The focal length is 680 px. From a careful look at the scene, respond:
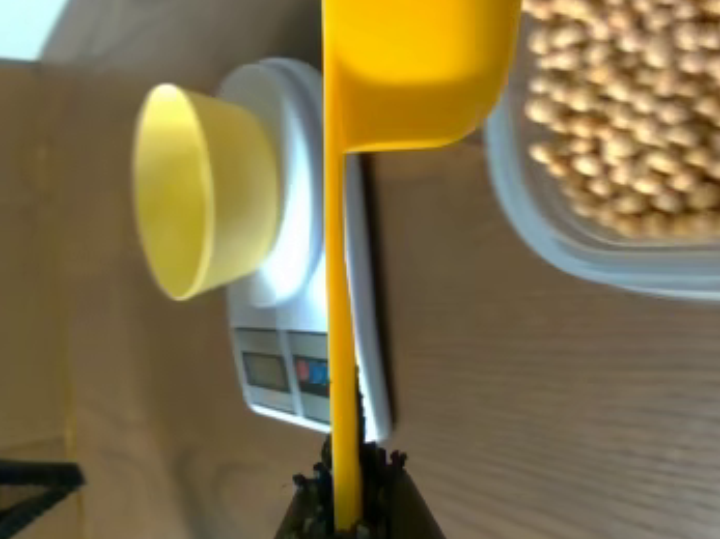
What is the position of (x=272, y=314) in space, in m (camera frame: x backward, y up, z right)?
(-0.415, -0.028, -0.054)

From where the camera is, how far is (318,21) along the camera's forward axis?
390 mm

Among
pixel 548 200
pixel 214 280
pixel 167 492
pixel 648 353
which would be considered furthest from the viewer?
pixel 167 492

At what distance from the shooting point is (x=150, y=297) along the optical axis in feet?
2.21

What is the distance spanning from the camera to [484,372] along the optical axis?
30.4 centimetres

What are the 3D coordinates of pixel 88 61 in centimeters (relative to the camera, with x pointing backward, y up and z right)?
(-80.2, 25.0, -32.7)

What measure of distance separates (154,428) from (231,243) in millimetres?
433

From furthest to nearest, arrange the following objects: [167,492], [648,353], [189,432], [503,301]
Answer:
[167,492] → [189,432] → [503,301] → [648,353]

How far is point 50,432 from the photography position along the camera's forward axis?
1028 mm

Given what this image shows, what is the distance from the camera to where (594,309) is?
25.5 cm

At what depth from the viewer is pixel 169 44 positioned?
58.2cm

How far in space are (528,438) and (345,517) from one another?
223mm

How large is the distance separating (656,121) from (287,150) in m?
0.21

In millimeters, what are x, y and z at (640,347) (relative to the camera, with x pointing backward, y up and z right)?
(-241, -28, 99)

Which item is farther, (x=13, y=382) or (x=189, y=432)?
(x=13, y=382)

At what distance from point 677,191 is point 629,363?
93mm

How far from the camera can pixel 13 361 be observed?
1.00 m

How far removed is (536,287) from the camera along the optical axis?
27.6cm

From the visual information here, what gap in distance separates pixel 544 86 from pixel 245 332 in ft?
1.01

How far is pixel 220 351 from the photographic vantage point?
21.31 inches

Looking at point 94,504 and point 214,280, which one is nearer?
point 214,280

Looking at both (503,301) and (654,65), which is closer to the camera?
(654,65)

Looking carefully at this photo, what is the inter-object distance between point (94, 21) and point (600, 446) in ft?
2.40
